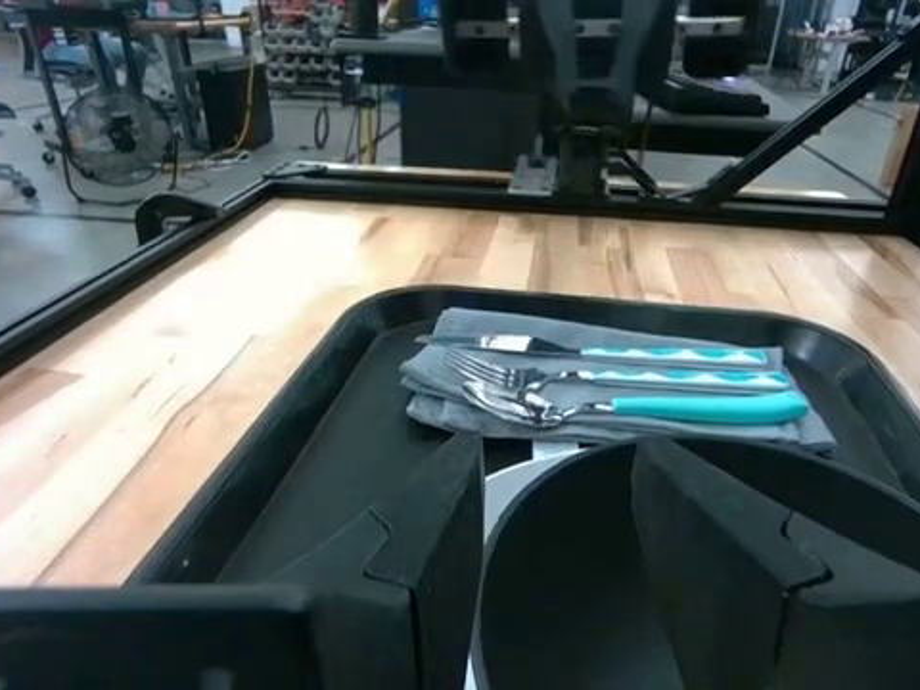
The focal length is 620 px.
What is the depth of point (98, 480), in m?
0.318
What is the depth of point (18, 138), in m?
3.732
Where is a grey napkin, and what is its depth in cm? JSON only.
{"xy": [441, 409], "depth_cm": 36.3}
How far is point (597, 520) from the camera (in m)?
0.276
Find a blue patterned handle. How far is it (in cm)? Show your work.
Location: (738, 411)
Edges: (616, 413), (807, 407)
Span in pixels = √((807 − 616)² + (413 − 407)²) = 191 px
Physical span ≈ 11.0 cm
Distance from the camera = focal length × physical span / span in pixels = 620 × 11.0 / 191 = 35.7 cm
